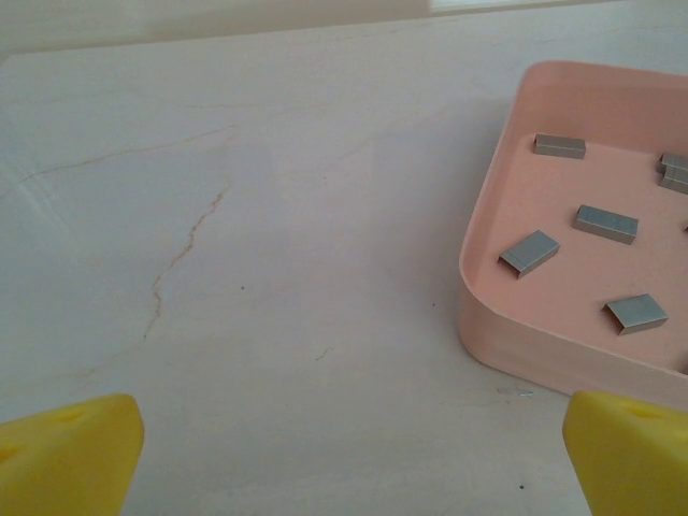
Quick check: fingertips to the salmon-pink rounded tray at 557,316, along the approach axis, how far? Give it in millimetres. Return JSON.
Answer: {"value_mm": 77}
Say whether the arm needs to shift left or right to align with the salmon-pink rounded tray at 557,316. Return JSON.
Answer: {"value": "right"}
